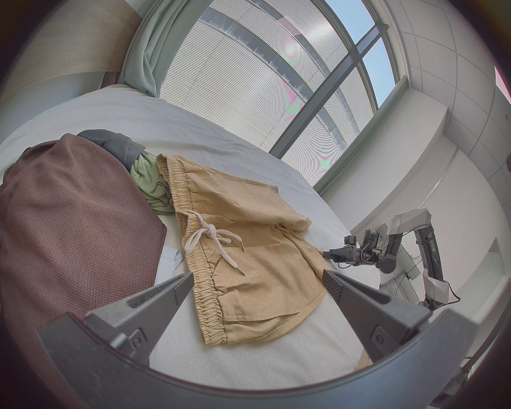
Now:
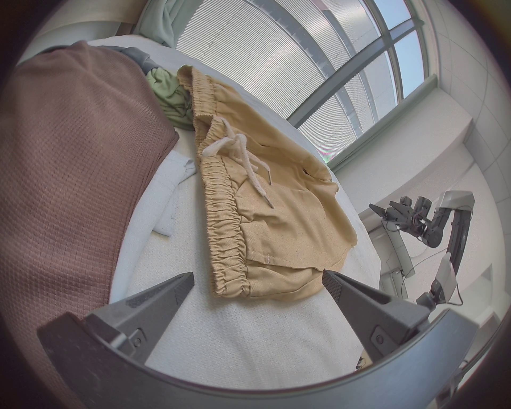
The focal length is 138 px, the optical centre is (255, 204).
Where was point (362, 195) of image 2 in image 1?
[354, 209]
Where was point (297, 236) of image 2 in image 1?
[270, 289]
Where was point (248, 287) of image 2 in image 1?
[226, 337]
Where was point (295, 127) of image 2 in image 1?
[280, 156]
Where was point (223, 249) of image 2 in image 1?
[207, 317]
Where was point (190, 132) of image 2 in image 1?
[174, 218]
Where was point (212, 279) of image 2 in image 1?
[202, 335]
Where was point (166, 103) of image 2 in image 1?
[151, 197]
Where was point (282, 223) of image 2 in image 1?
[253, 285]
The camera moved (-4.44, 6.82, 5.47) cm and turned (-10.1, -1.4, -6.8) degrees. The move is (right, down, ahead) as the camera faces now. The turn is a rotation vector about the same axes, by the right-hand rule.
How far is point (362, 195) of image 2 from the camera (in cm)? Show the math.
Same point in image 1: (354, 209)
Lens distortion: too large to triangulate
Depth by eye ≈ 162.3 cm
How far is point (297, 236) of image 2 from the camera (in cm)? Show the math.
Same point in image 1: (270, 289)
Lens distortion: too large to triangulate
Depth by eye ≈ 19.0 cm
